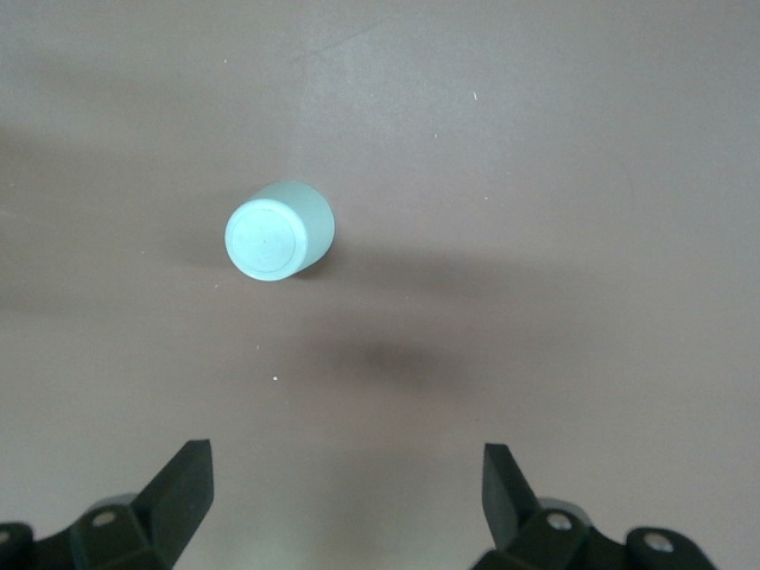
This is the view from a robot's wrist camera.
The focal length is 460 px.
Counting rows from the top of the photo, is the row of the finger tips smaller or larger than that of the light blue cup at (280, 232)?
larger
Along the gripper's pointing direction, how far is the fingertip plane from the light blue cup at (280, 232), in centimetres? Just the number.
15.4
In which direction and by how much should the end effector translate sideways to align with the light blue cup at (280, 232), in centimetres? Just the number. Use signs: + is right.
-5.6
